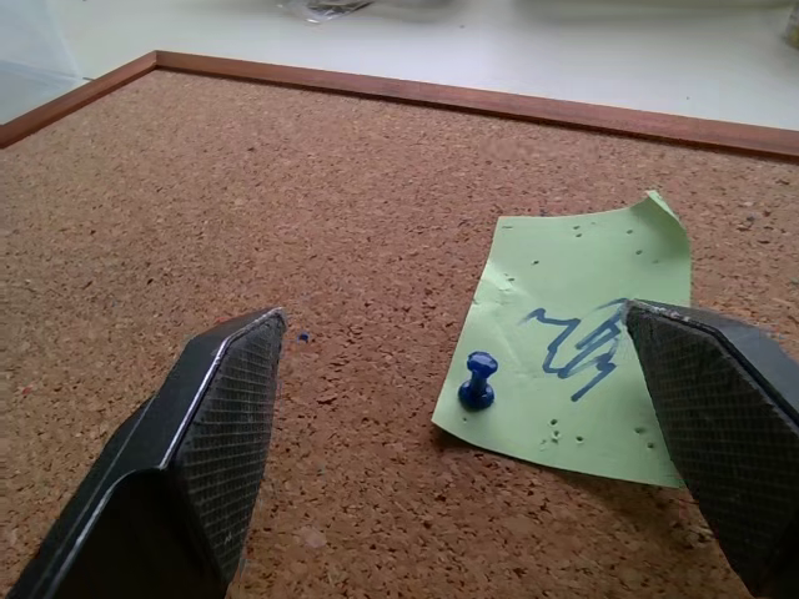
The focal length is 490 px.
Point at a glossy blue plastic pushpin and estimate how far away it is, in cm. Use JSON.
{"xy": [476, 379], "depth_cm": 10.7}
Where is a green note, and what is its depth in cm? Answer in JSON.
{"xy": [587, 361], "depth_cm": 11.5}
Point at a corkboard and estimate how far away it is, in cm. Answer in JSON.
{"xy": [250, 186], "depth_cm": 18.2}
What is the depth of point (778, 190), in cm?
15.6
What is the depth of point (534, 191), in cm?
16.6
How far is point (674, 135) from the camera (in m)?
0.182
